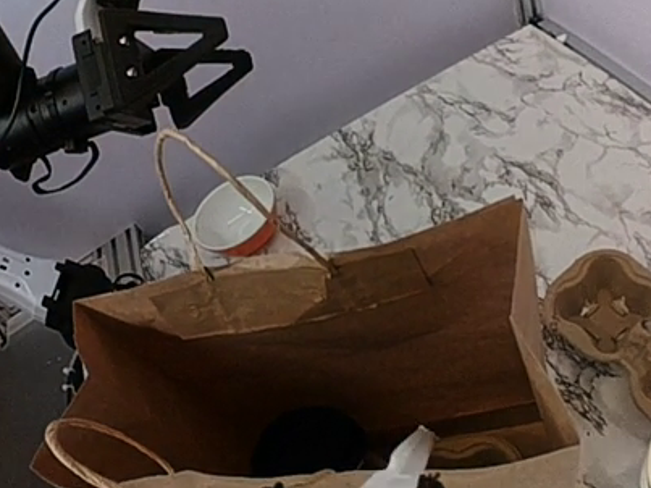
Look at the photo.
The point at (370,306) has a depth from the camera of 29.3 cm.
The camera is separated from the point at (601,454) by 42.2 cm.
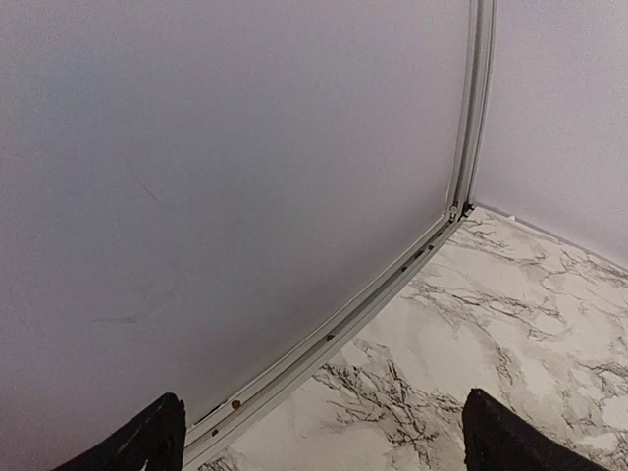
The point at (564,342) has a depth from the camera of 25.7 cm.
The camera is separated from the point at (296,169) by 24.4 cm.
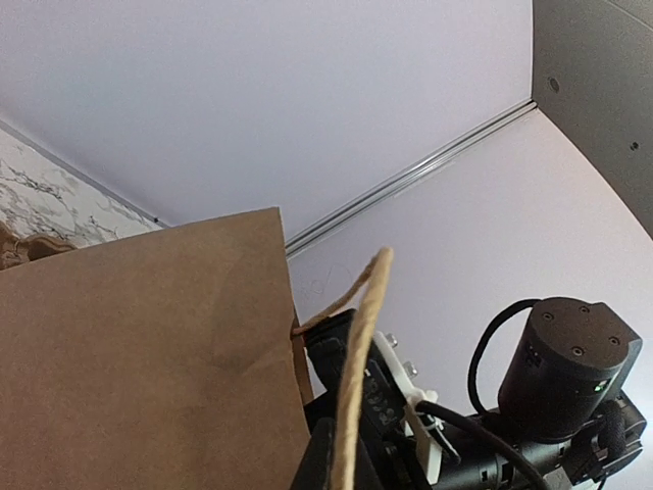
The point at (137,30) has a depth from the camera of 36.9 cm.
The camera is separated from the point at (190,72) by 46.5 cm.
